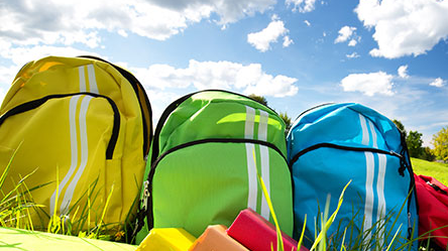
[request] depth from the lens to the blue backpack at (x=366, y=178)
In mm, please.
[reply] 925 mm.
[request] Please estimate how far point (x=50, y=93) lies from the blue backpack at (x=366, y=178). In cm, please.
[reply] 83.3 cm.
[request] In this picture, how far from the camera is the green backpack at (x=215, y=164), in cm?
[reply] 81.4 cm.
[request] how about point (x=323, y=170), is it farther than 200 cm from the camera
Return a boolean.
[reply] False
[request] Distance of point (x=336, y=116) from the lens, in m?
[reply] 0.992 m.
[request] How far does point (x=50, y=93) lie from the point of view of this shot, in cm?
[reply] 102.6 cm.
